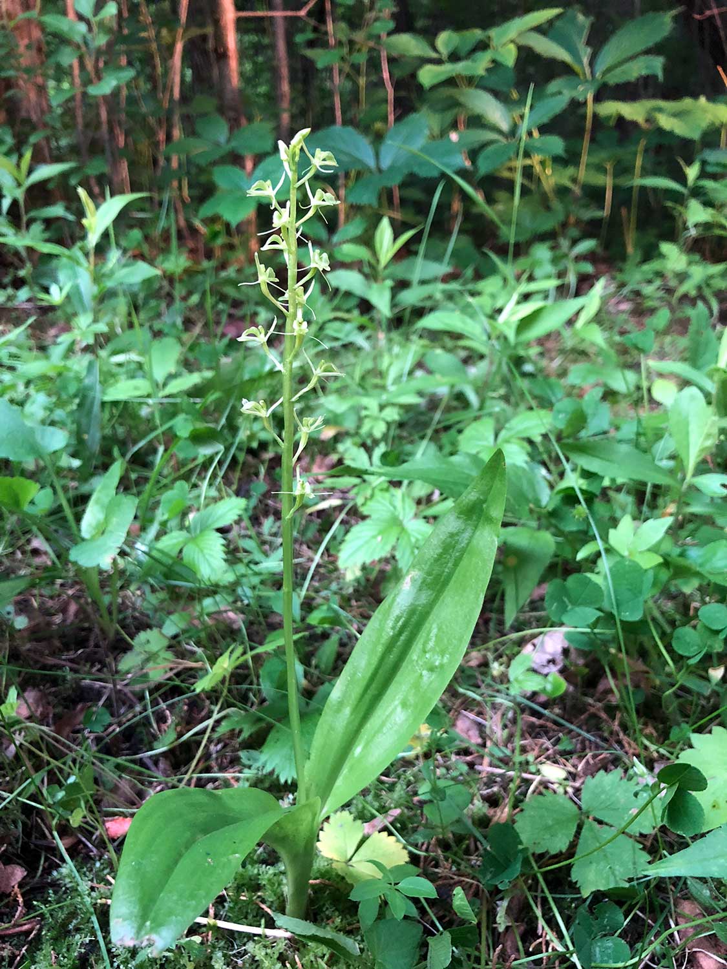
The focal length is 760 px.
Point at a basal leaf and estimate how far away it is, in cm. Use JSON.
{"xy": [408, 646], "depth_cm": 21.5}
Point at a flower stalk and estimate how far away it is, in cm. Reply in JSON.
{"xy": [288, 376], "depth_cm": 18.7}
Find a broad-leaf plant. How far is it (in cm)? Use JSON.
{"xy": [372, 676], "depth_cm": 21.5}
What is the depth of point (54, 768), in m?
0.257
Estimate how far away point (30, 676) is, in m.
0.299
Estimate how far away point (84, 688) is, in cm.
29.8
